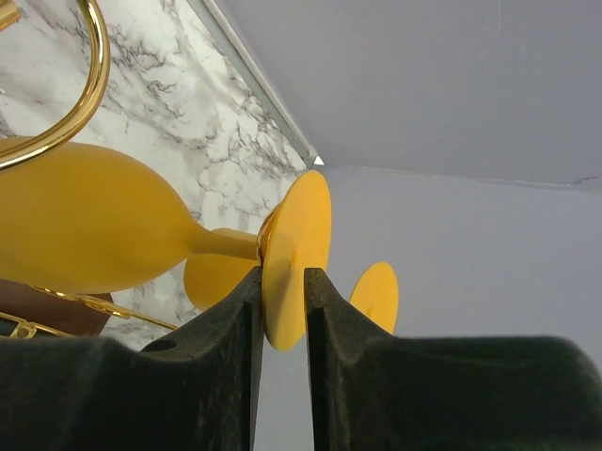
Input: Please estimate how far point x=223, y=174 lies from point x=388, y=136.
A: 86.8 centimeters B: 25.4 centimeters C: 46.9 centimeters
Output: B
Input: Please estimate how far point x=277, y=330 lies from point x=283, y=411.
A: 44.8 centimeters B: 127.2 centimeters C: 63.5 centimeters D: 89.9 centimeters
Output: A
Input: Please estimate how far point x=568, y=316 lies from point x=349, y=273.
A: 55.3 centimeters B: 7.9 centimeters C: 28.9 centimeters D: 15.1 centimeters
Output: C
